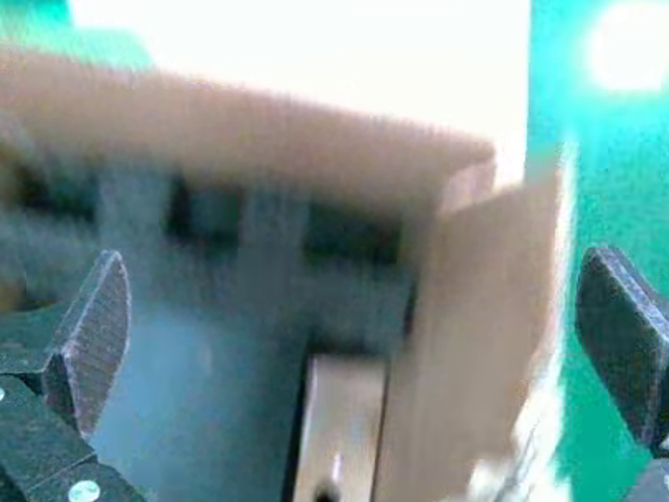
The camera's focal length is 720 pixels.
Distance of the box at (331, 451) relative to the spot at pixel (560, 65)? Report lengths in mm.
~289 millimeters
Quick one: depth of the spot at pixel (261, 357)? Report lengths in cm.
~44.3 centimeters
